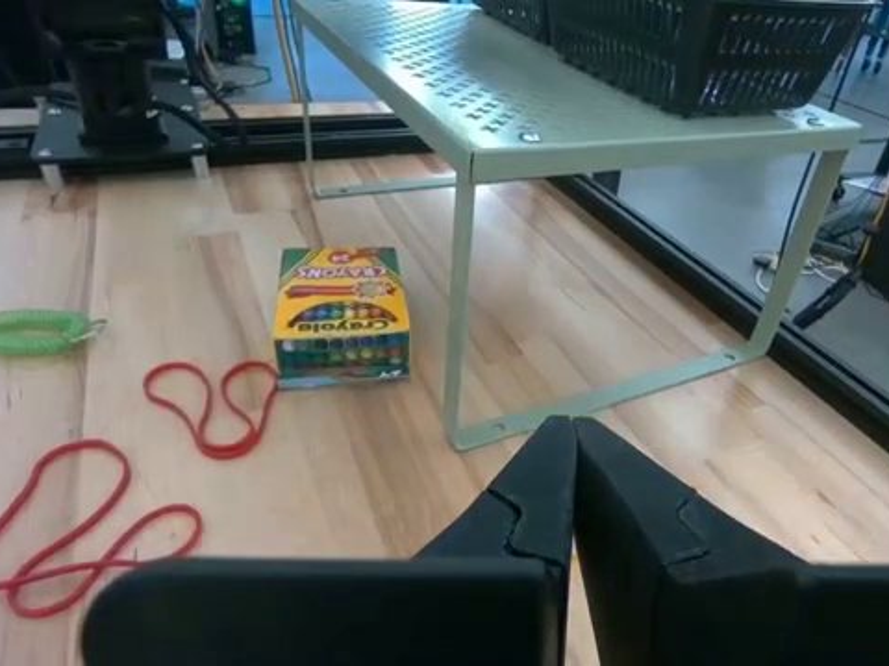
Operator: Quick check: is the crayon box at x=341, y=317 less than 3.6 cm wide? Return a boolean.
Robot: False
Operator: To move the crayon box at x=341, y=317 onto the spot where the shelf leg at x=462, y=296 is, which way and how far in camera left/right, up/down and forward/back?
Robot: Right 7.6 cm; up 0.6 cm; back 8.4 cm.
